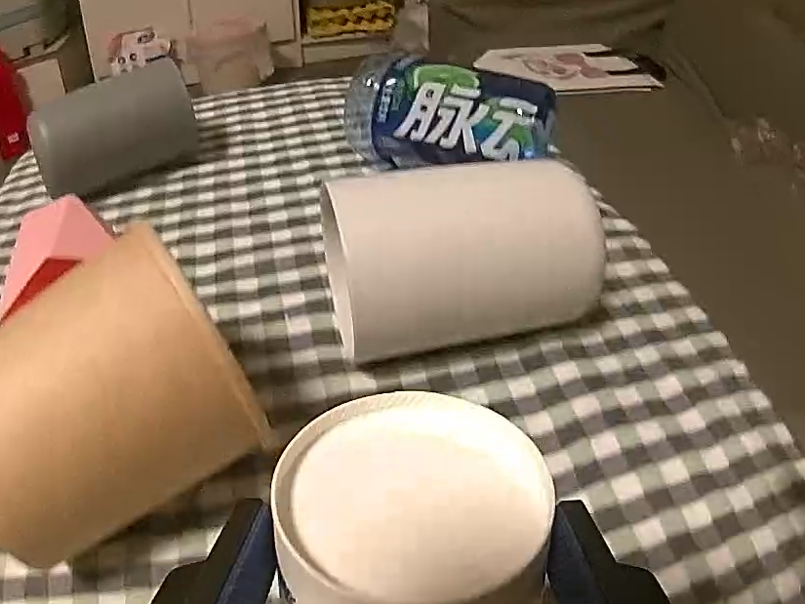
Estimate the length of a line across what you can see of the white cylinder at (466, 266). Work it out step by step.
True size ≈ 6.6 cm
Edge pixels: (456, 165), (475, 344)
Size in the image = √((475 - 456)² + (344 - 165)²) = 180 px
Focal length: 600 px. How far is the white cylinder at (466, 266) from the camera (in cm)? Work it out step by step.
Depth = focal length · true size / size in the image = 600 · 6.6 / 180 = 22.0 cm
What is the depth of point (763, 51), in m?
0.82
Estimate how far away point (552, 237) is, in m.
0.21
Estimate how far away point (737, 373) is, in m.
0.23
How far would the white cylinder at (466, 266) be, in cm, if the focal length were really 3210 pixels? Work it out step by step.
Depth = focal length · true size / size in the image = 3210 · 6.6 / 180 = 117.7 cm
